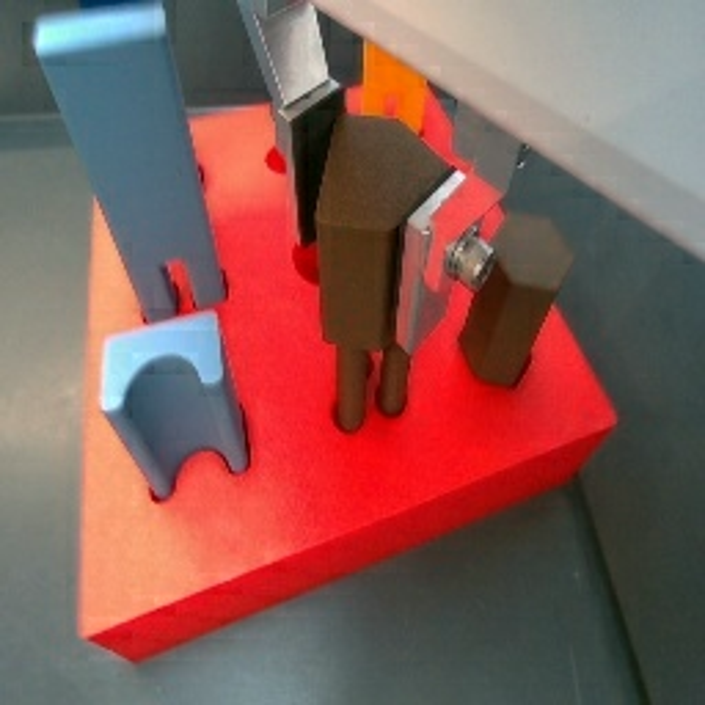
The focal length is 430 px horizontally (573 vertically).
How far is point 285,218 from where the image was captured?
247mm

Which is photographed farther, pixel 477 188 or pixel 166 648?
pixel 166 648

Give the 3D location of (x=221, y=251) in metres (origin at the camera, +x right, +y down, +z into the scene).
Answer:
(-0.067, -0.041, 0.234)

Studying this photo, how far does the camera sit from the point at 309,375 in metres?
0.201

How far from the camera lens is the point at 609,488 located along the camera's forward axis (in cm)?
21.5

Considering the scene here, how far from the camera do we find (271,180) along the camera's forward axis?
0.261 meters

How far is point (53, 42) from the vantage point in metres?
0.133

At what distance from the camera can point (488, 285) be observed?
0.574 feet

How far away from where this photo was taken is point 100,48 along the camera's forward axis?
0.445ft

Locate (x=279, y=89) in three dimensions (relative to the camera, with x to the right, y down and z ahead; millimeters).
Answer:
(-20, -60, 130)

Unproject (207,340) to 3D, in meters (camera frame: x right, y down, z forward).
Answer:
(-0.047, -0.003, 0.146)

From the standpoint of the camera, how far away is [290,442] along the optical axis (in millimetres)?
186

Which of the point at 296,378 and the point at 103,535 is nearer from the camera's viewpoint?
the point at 103,535

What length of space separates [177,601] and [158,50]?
0.477ft

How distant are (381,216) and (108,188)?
114 millimetres

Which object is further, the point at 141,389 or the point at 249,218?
the point at 249,218

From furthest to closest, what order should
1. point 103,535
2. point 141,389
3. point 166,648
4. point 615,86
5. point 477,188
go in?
point 166,648, point 103,535, point 141,389, point 477,188, point 615,86

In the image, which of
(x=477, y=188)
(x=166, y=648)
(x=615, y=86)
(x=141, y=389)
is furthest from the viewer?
(x=166, y=648)

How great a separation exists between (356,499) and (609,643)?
134mm

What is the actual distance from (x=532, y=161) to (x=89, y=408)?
0.981ft

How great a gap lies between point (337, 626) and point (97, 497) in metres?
0.113

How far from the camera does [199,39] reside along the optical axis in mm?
354

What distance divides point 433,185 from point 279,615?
6.31 inches
